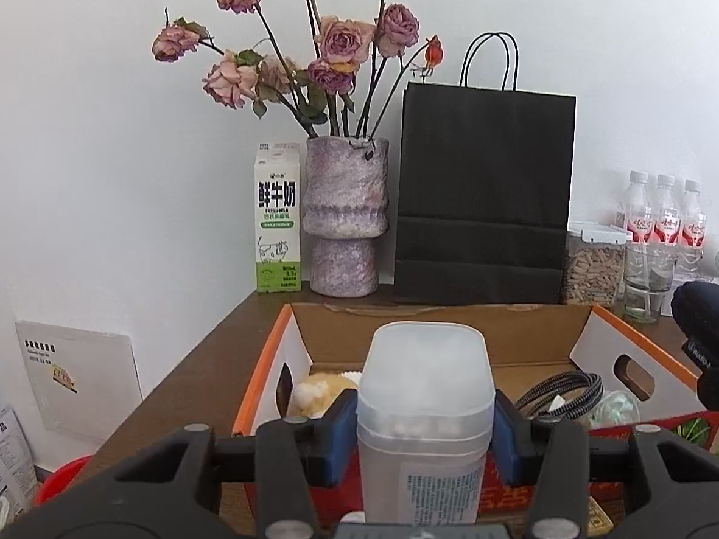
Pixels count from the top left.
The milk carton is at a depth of 65.8 centimeters.
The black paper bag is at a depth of 64.8 centimeters.
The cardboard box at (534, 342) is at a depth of 48.9 centimeters.
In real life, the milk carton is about 23.6 centimeters long.
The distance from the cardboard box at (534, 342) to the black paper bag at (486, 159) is 29.7 centimeters.
